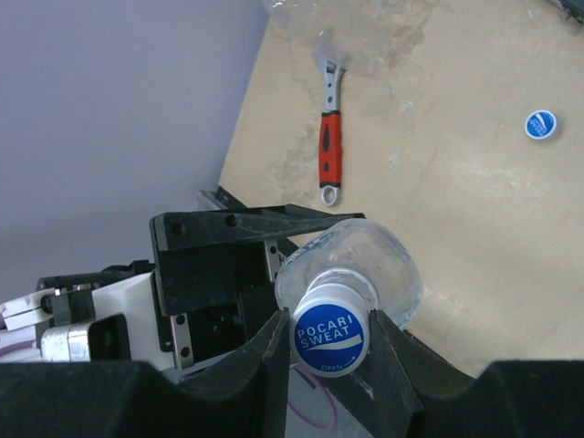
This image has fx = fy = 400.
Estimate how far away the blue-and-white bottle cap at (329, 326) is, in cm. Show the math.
Actual size ≈ 3.1 cm
Opposite edges: (329, 283), (329, 376)
Apparent size = 376 − 283 = 93 px
Distance from the camera = focal length × actual size / apparent size = 400 × 3.1 / 93 = 13.3 cm
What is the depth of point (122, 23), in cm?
55.3
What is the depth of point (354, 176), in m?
0.549
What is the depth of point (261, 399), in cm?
6.4
